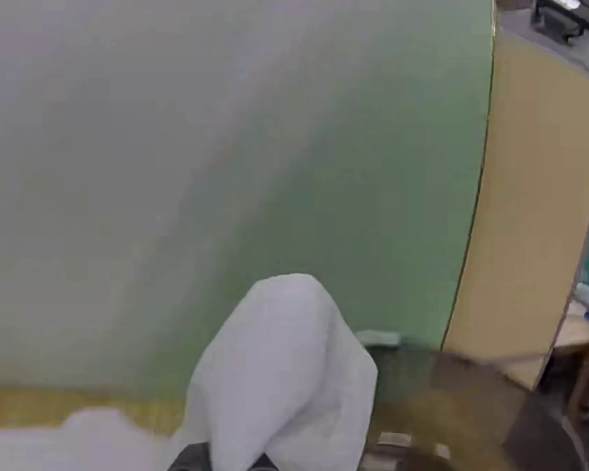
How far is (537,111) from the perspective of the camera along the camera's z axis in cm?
65.1

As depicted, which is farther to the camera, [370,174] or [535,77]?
[535,77]

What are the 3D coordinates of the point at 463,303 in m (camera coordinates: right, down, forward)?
(0.322, 0.120, 0.710)

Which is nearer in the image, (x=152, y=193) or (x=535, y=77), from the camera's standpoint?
(x=152, y=193)

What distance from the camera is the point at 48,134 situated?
44.9 centimetres

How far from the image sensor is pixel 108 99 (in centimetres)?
46.0

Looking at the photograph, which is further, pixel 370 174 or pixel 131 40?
pixel 370 174

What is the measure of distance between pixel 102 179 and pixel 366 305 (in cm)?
42.8

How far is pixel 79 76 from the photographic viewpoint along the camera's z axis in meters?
0.443

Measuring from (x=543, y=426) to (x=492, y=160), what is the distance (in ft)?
1.412

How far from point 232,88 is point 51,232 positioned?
315 millimetres

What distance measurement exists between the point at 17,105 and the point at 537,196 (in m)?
0.880

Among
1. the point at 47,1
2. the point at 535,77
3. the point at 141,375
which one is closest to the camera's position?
the point at 47,1

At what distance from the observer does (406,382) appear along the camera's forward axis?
535mm

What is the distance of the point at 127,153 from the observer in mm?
482

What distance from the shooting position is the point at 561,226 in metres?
0.743

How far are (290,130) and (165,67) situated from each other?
0.595ft

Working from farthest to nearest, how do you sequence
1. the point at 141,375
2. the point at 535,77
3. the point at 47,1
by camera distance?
the point at 535,77 → the point at 141,375 → the point at 47,1

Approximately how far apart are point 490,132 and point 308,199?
350 mm

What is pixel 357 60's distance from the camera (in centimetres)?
52.0

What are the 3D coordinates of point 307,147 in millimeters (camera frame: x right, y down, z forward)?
(19, -118, 534)

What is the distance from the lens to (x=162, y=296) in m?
0.539

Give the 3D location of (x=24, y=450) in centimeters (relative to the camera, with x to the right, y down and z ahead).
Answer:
(-35.4, 28.6, 39.4)
